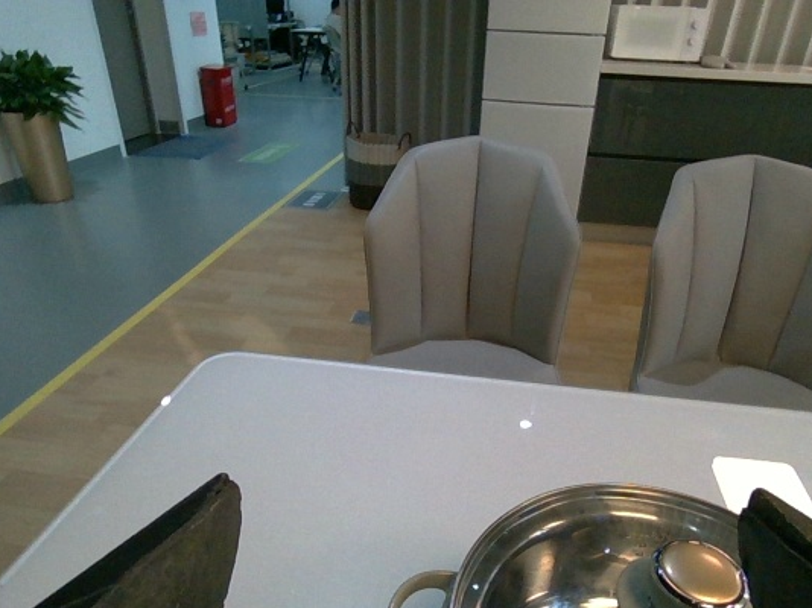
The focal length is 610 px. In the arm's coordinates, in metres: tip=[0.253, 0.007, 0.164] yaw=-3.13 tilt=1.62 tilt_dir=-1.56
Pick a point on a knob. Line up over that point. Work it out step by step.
Knob: at (697, 578)
Going straight down, the gripper lands: below the image
Error right in the image ≈ 0.125 m
Error up in the image ≈ 0.135 m
Image right, in the arm's axes = (cos(yaw), sin(yaw)) = (cos(-3.13), sin(-3.13)) = (-1.000, -0.012)
Image up, in the arm's axes = (-sin(yaw), cos(yaw)) = (0.012, -1.000)
Move = error right × image right + error up × image up = 0.125 × (-1.000, -0.012) + 0.135 × (0.012, -1.000) = (-0.123, -0.137) m
Goal = tip + move = (0.253, 0.007) + (-0.123, -0.137) = (0.130, -0.130) m
Distance to move = √((-0.123)² + (-0.137)²) = 0.184 m
Lined up to begin with (within 0.02 m)? 0.184 ≥ 0.02, so no
